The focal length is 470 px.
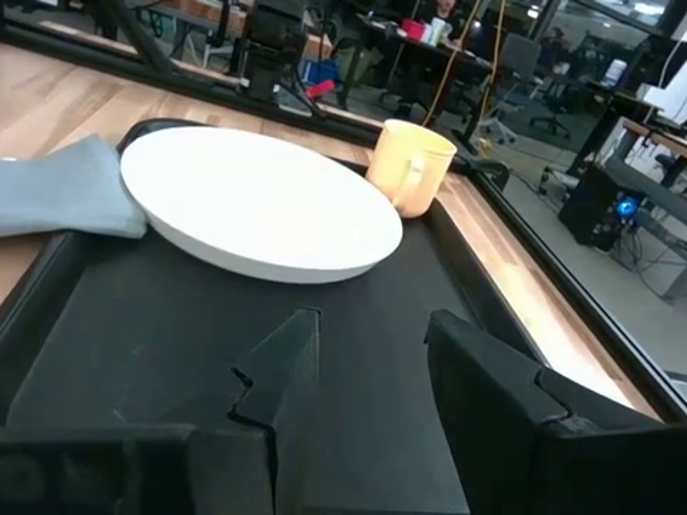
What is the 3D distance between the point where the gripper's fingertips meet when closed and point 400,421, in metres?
0.201

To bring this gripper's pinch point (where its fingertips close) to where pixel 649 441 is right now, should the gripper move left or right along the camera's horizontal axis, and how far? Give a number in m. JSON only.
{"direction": "right", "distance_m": 0.019}

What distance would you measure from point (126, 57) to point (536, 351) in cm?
66.4

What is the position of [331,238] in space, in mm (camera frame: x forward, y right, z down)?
(434, -11, -18)

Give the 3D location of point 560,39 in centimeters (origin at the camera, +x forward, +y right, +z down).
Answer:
(389.1, 181.9, -183.3)

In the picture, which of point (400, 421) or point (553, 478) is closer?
point (553, 478)

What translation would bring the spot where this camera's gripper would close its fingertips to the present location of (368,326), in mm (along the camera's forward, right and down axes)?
(249, 9, 34)

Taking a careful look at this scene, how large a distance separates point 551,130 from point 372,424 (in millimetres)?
4573

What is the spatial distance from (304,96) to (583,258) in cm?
287.5

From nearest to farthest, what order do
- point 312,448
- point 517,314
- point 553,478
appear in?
1. point 553,478
2. point 312,448
3. point 517,314

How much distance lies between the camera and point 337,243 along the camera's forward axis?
0.422 metres

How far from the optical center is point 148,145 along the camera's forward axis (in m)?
0.426

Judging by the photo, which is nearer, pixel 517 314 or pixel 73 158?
pixel 73 158

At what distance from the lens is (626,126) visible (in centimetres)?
336.7

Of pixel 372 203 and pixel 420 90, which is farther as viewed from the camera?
pixel 420 90

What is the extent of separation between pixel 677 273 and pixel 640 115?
4.086 feet

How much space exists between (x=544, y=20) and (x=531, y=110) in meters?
0.745

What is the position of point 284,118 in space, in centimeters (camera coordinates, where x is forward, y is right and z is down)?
(70.6, -9.0, -21.2)

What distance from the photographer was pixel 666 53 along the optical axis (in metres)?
3.432

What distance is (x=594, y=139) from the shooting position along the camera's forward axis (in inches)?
143.15

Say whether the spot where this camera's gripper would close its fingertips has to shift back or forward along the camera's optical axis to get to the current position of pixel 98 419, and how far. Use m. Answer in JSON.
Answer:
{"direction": "forward", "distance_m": 0.116}

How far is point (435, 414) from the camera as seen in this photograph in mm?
306

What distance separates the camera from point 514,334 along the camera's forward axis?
1.255ft

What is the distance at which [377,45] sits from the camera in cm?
357.0

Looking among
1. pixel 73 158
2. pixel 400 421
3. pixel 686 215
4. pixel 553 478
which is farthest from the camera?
pixel 686 215

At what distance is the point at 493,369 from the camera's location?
0.249ft

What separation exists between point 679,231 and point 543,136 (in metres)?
1.583
